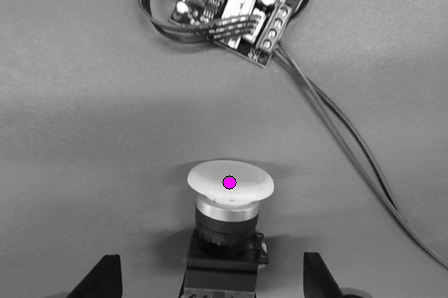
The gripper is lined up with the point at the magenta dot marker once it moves 9 mm right and 48 mm up.
